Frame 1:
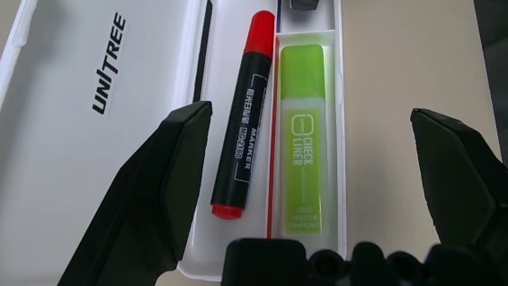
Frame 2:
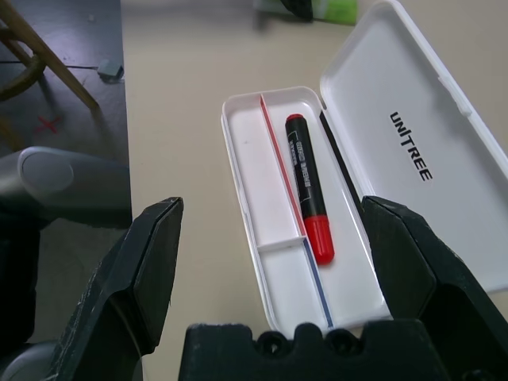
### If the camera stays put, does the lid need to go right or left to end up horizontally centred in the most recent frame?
left

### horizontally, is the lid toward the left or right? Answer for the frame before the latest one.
left

